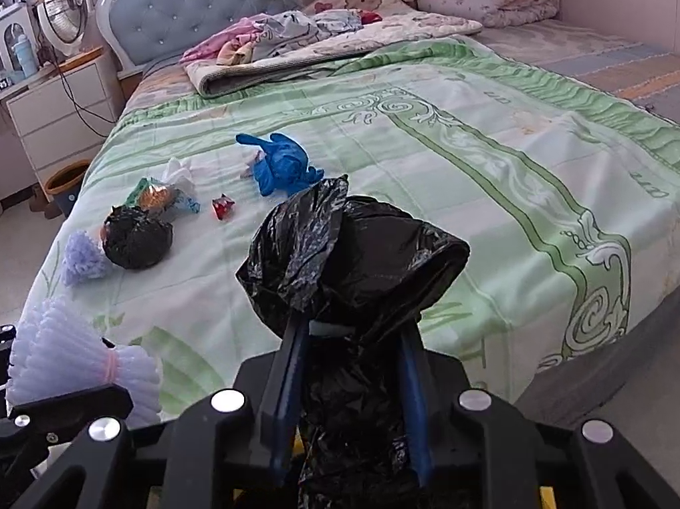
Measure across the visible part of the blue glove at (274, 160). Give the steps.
Physical size ≈ 7.8 cm
Edges: (250, 172), (302, 147)
Size in pixels = sqrt((302 - 250)^2 + (172 - 147)^2) = 58 px
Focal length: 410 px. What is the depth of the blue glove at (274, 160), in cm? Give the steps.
Distance = focal length * physical size / size in pixels = 410 * 7.8 / 58 = 55.1 cm
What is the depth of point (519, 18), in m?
1.439
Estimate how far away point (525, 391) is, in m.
0.372
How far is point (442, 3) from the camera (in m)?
1.515
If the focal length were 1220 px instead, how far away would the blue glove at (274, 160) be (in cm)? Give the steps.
Distance = focal length * physical size / size in pixels = 1220 * 7.8 / 58 = 164.1 cm
